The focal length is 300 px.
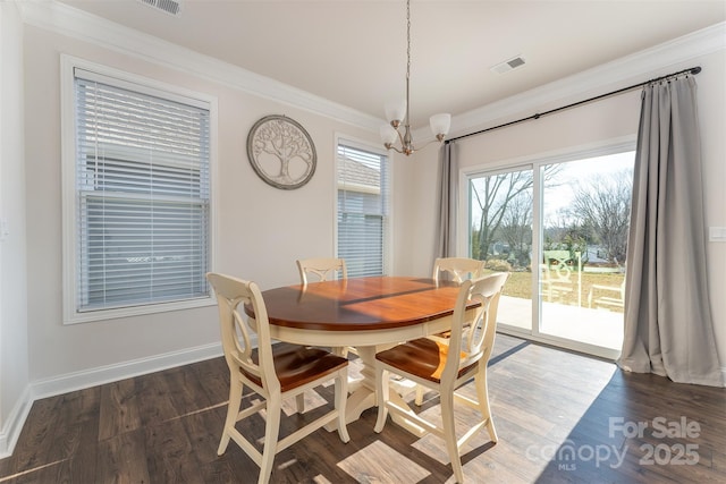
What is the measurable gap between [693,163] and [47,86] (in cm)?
481

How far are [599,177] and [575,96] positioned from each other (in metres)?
0.84

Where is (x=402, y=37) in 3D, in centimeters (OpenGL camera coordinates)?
(31, 162, -242)

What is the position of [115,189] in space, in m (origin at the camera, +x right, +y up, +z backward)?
(-1.95, 0.41, -2.39)

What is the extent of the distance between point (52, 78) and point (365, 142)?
290 cm

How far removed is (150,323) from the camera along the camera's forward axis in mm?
2533

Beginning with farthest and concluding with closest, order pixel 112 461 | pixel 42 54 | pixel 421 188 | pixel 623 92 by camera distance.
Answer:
pixel 421 188 > pixel 623 92 > pixel 42 54 > pixel 112 461

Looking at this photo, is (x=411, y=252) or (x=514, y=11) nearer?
(x=514, y=11)

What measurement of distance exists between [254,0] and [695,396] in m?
4.11

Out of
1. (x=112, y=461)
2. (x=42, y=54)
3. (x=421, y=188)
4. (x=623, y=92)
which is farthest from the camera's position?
(x=421, y=188)

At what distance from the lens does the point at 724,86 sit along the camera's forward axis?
2316 millimetres

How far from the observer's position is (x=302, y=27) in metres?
2.32

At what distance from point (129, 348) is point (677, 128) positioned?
4.67 meters

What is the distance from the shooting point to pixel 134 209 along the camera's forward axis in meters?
2.48

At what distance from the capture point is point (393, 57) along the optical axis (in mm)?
2676

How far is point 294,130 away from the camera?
11.0 feet

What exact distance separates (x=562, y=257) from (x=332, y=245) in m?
2.52

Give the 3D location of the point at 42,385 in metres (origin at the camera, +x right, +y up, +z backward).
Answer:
(-2.22, -1.00, -2.11)

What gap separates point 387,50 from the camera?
8.44 ft

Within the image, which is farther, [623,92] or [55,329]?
[623,92]

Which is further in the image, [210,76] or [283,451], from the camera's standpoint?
[210,76]

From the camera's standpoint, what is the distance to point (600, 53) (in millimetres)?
2617

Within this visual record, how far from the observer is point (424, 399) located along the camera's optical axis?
210 cm
